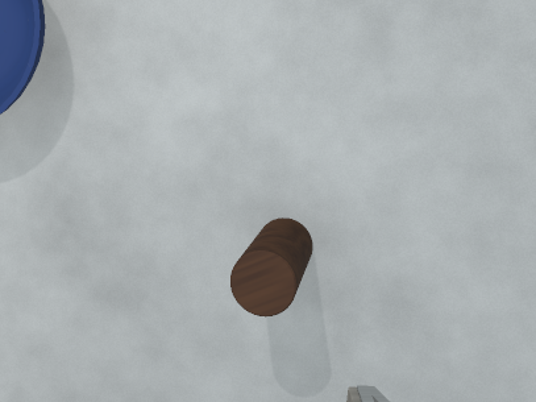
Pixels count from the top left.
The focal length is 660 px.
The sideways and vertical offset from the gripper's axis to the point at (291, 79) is 5.8 centimetres to the right and 0.9 centimetres up.
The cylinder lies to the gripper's right.
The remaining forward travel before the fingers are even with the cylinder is 12.8 centimetres.
